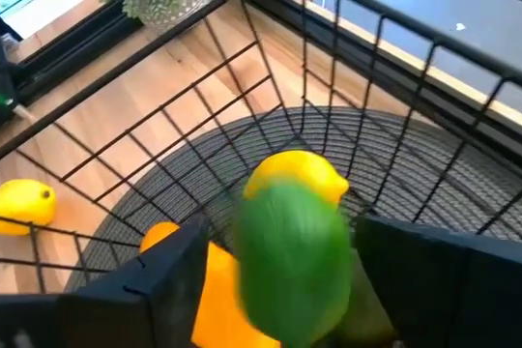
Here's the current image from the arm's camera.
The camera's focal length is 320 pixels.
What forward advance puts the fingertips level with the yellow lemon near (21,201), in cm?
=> 15.5
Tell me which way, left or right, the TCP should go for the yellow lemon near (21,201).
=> left
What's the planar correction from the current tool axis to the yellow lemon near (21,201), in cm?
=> left 21.9 and down 6.4
